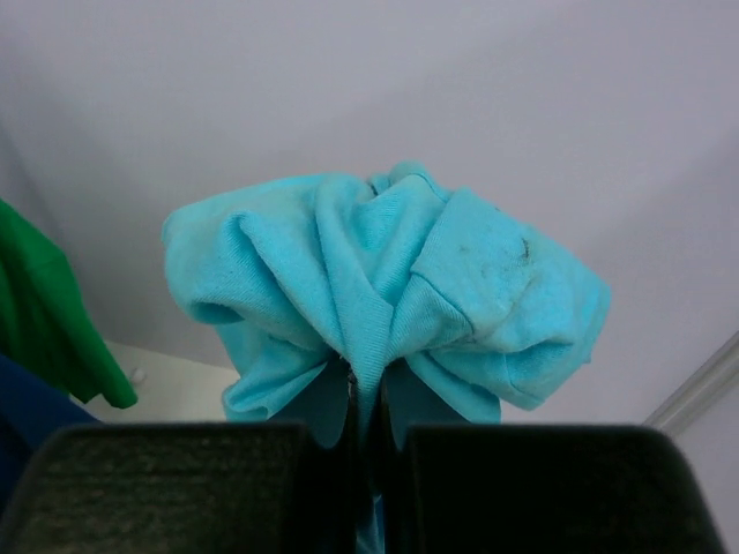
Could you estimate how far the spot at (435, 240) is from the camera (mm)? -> roughly 115 millimetres
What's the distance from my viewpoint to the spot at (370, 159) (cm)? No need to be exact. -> roughly 52 centimetres
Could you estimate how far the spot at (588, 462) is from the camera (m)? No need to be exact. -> roughly 0.03 metres
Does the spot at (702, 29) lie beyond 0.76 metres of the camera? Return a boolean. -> false
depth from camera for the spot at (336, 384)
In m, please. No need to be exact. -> roughly 0.10 metres
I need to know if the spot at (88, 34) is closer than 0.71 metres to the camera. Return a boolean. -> true
